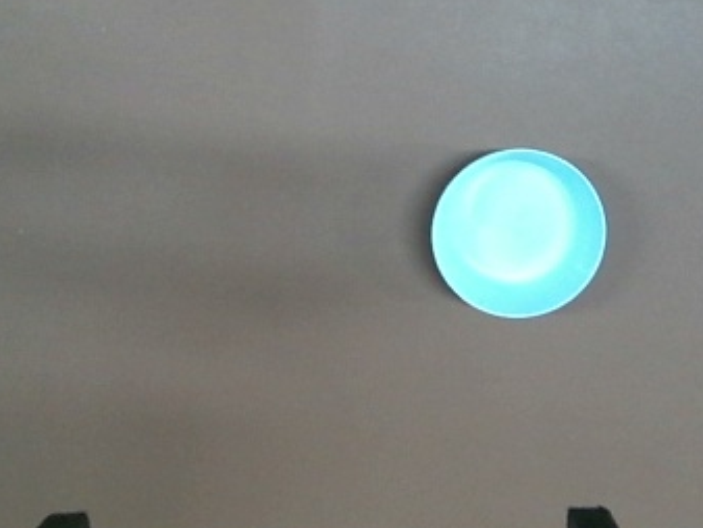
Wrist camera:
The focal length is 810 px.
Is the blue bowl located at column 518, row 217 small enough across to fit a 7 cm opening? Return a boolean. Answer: false
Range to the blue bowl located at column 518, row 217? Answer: Around 58.3 cm.
